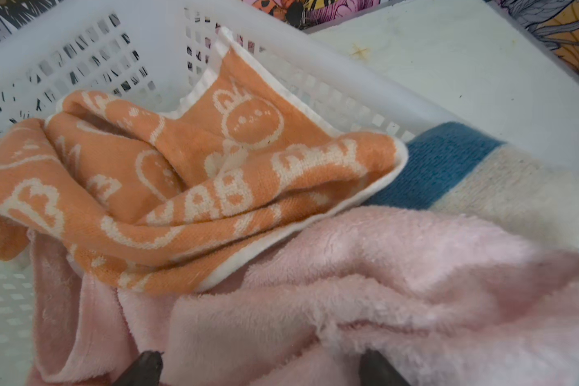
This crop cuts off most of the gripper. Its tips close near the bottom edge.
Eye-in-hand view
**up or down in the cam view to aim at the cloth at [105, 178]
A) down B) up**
B

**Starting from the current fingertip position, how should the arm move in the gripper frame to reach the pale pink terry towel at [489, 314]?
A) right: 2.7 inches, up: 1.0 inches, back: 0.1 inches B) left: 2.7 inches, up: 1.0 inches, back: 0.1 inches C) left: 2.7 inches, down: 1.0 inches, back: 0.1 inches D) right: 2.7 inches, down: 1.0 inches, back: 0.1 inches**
A

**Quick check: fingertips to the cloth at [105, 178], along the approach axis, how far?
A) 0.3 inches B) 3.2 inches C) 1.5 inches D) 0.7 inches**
B

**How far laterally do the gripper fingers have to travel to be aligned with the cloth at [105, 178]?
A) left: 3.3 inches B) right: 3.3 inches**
A

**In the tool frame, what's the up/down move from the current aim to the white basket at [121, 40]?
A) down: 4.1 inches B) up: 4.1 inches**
B

